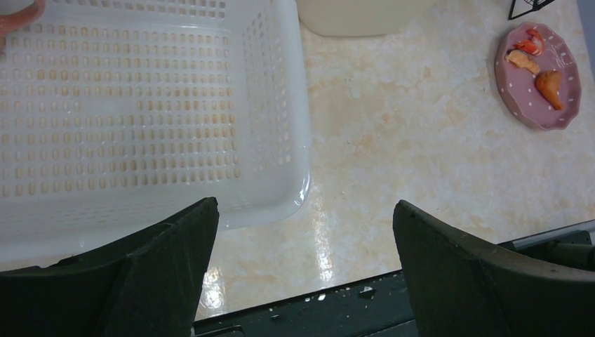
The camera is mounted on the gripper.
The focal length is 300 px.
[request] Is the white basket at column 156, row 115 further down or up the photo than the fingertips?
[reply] up
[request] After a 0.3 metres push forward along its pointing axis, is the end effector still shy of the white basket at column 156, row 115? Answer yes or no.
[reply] no
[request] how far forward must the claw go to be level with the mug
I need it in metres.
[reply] 0.191 metres
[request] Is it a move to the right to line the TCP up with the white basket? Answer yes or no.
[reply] no
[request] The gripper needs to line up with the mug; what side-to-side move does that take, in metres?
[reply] 0.251 metres left
